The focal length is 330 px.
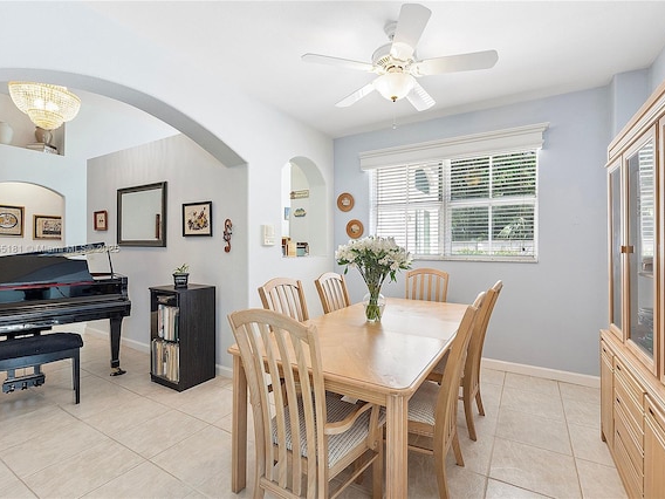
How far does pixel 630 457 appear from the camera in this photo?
1.53 m

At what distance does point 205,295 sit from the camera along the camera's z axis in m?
3.24

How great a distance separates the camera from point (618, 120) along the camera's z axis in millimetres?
2654

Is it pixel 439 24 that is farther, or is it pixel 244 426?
pixel 439 24

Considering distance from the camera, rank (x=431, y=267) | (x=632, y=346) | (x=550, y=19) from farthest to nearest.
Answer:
(x=431, y=267), (x=550, y=19), (x=632, y=346)

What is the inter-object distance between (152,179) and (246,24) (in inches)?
99.7

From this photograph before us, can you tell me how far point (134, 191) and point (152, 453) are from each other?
3206mm

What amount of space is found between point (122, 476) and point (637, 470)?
2570 mm

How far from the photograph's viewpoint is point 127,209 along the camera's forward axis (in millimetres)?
4335

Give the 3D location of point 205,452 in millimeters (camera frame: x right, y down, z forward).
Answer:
(-776, 1249, 2077)

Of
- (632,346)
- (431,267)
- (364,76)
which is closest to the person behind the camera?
(632,346)

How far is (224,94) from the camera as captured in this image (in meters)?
2.96

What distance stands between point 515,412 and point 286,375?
2096 millimetres

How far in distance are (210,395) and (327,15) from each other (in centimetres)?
299

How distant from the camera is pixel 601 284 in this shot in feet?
9.41

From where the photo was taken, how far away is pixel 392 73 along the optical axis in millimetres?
2058

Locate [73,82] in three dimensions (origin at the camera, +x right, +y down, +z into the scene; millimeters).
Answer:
(-1598, -1031, 2120)

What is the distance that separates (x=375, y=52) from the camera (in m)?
2.23

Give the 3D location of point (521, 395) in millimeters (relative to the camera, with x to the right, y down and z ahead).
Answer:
(1596, 1227, 2743)

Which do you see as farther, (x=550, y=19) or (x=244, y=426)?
(x=550, y=19)

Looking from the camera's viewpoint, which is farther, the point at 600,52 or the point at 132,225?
the point at 132,225

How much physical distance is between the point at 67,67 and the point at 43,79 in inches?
6.9

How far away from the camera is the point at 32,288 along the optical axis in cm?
283
